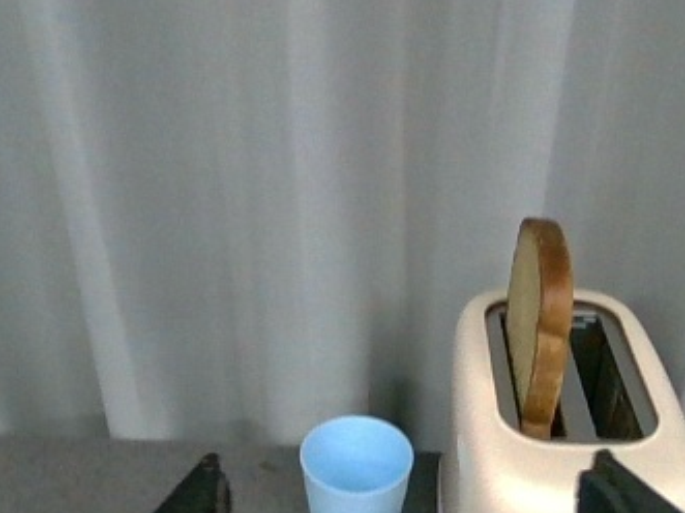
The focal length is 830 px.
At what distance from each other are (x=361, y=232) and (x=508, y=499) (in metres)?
0.244

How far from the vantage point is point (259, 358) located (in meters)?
0.655

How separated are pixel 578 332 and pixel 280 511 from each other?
25.4 cm

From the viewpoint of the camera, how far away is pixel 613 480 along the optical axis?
9.1 centimetres

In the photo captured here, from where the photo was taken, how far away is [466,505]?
0.445 metres

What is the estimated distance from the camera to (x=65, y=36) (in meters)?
0.520

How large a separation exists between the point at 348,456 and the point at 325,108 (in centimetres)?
23.9

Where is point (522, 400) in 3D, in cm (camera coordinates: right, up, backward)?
(10.2, -8.2, -46.6)

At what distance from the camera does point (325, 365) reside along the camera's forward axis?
0.630m

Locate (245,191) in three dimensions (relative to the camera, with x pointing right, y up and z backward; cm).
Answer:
(-6.9, 4.5, -58.8)

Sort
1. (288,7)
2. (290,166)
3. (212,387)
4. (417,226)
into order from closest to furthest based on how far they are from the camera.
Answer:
(288,7), (290,166), (417,226), (212,387)

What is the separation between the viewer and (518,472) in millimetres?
416

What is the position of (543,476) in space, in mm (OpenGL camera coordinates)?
(101, -111, -413)

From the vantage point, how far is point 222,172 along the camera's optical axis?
58.9 cm

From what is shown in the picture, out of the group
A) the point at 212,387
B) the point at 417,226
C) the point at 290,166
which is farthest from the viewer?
the point at 212,387

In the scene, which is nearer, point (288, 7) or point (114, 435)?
point (288, 7)

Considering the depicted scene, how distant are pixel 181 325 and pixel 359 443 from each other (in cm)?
17.7

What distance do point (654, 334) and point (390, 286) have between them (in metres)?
0.200

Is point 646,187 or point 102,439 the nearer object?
point 646,187

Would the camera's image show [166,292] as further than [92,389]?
No

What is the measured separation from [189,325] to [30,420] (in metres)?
0.187

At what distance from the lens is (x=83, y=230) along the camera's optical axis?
58.3 centimetres

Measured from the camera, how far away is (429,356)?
649 millimetres
